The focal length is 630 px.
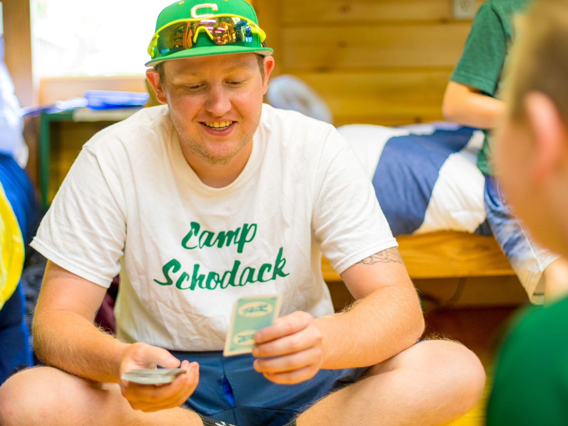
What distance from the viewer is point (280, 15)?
8.94 ft

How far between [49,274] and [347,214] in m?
0.56

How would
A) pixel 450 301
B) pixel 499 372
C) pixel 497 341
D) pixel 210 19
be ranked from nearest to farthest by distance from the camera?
1. pixel 499 372
2. pixel 210 19
3. pixel 497 341
4. pixel 450 301

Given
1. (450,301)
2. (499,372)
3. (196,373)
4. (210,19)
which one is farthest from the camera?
(450,301)

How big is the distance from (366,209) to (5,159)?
1.46 meters

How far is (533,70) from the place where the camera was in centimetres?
50

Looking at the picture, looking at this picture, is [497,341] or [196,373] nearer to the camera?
[196,373]

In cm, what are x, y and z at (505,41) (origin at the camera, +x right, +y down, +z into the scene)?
(57, -44, 163)

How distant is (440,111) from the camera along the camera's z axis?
2.79 meters

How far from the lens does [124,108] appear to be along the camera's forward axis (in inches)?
99.8

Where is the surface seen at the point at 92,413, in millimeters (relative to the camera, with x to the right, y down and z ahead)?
(-310, 326, 1033)

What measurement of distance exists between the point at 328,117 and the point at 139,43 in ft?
3.58

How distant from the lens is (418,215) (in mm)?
1797

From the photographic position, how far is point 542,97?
0.49 metres

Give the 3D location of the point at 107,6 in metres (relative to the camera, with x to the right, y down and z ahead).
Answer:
(-0.80, -0.93, 2.87)

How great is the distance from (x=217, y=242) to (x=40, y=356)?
371 mm

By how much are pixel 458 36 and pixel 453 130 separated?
0.81m

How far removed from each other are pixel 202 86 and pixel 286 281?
0.40 m

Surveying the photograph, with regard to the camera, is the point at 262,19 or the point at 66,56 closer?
the point at 262,19

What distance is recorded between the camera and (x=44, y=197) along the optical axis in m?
2.55

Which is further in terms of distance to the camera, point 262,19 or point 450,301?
point 450,301

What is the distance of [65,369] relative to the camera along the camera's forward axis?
1062mm

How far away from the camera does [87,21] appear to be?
2.88 m
